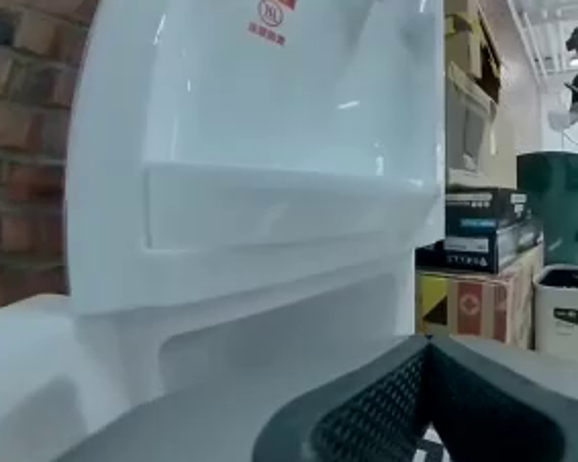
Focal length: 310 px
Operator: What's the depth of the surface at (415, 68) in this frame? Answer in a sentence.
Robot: It's roughly 11.5 inches from the lens.
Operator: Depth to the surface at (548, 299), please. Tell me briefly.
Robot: Roughly 22.7 inches.
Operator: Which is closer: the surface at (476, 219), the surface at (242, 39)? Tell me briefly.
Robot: Going with the surface at (242, 39).
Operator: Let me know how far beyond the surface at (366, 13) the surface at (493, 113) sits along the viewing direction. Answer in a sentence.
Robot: That's about 13.7 inches.
